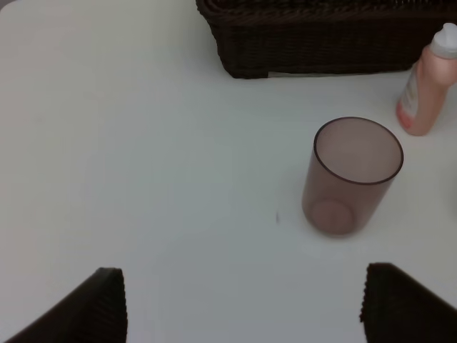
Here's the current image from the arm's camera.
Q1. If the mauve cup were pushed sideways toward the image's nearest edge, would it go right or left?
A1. right

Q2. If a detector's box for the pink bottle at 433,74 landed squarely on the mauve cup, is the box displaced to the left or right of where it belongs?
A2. left

